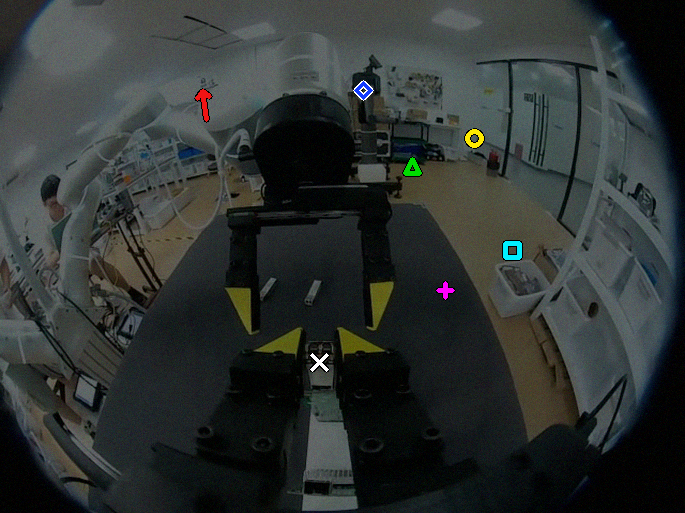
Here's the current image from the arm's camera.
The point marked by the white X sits 0.10 metres from the camera.
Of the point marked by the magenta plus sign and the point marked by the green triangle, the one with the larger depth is the point marked by the green triangle.
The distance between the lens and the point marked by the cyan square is 1.48 metres.
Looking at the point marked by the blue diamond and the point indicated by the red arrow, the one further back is the point indicated by the red arrow.
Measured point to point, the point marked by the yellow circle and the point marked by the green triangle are 1.61 metres apart.
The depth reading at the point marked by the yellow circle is 3.15 metres.
